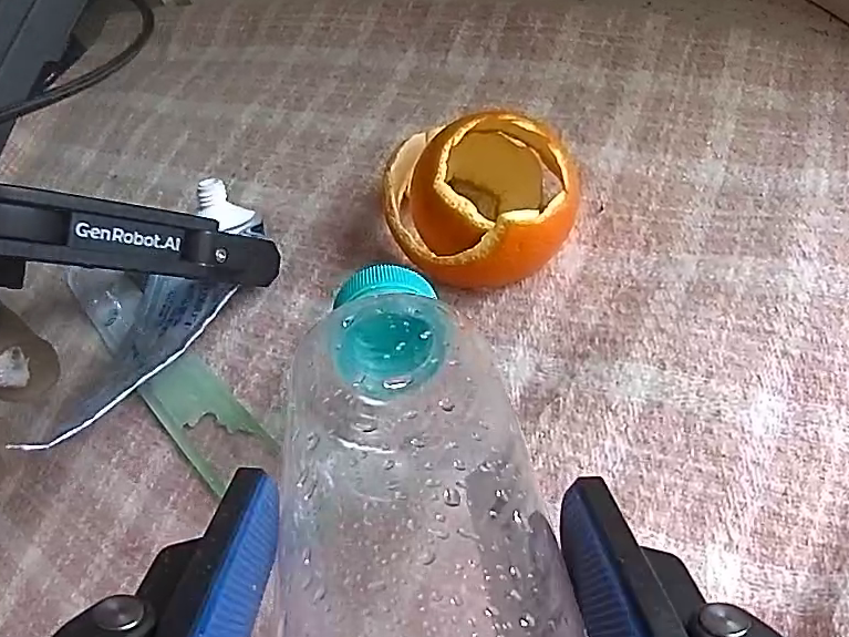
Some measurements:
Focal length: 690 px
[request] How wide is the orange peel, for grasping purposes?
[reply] roughly 7.2 centimeters
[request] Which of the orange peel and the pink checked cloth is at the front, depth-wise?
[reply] the pink checked cloth
